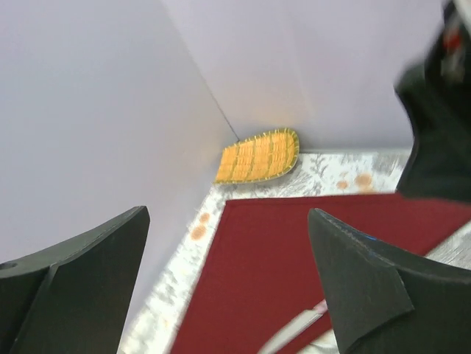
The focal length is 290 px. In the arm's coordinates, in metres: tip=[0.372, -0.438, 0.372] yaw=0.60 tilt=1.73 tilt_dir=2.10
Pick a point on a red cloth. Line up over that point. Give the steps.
Red cloth: at (259, 279)
Spot straight below the gripper: below the image
Gap right in the image ≈ -0.090 m
Gap up in the image ≈ 0.167 m
Image right, in the arm's axes = (cos(yaw), sin(yaw)) = (cos(0.60), sin(0.60)) = (0.825, 0.565)
Image up, in the arm's axes = (-sin(yaw), cos(yaw)) = (-0.565, 0.825)
Move = gap right × image right + gap up × image up = -0.090 × (0.825, 0.565) + 0.167 × (-0.565, 0.825) = (-0.169, 0.087) m
Target = tip + move = (0.372, -0.438) + (-0.169, 0.087) = (0.203, -0.351) m
Length of the move = √((-0.169)² + 0.087²) = 0.190 m
Lined up before the move (within 0.02 m)? 0.190 ≥ 0.02, so no
